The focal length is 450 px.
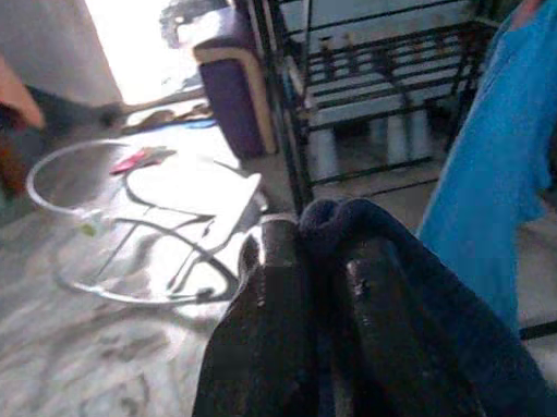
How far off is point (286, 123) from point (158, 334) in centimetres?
61.7

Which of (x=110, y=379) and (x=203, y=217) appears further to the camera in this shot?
(x=203, y=217)

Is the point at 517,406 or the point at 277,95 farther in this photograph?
the point at 277,95

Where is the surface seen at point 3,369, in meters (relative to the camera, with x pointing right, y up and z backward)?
(-0.665, -0.391, -1.064)

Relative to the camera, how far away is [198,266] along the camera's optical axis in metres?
1.248

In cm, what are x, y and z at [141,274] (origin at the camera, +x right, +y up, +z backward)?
(-39.4, -19.2, -127.2)

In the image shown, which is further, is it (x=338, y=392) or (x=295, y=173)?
(x=295, y=173)

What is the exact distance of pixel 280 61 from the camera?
0.766 metres

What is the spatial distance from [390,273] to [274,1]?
763 mm

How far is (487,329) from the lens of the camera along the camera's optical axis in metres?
0.092

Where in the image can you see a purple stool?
(234, 82)

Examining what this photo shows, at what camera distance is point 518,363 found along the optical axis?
0.092 metres

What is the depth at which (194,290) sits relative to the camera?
1.172 m

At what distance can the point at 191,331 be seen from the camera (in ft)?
3.478

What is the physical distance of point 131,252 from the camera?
1367 mm

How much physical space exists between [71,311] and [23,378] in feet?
0.667

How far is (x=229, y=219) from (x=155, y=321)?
12.46 inches

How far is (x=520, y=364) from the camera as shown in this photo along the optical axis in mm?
92
